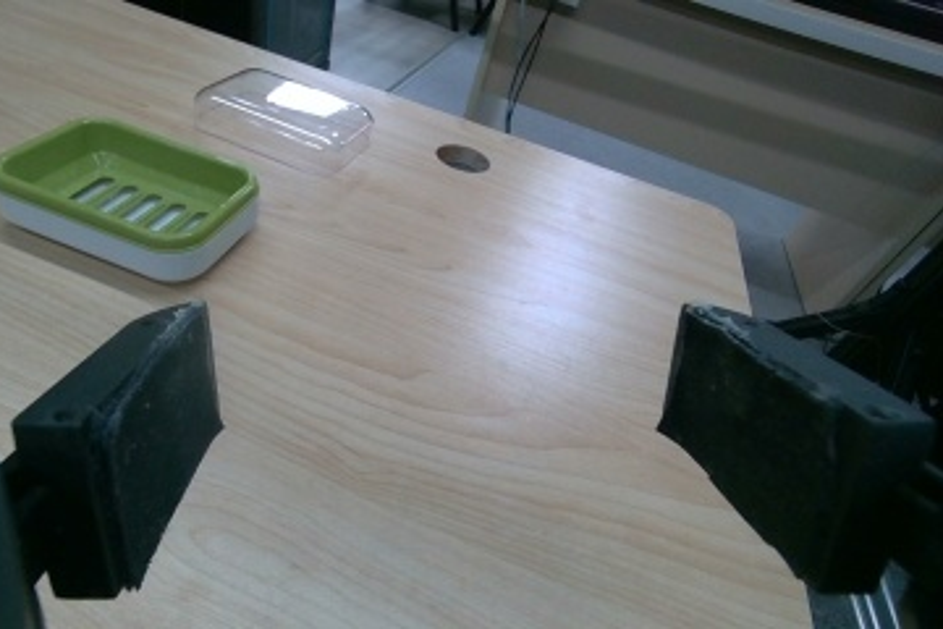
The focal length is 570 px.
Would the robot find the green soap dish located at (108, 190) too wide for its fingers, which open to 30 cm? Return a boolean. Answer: false
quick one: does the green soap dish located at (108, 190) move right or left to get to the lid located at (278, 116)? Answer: right
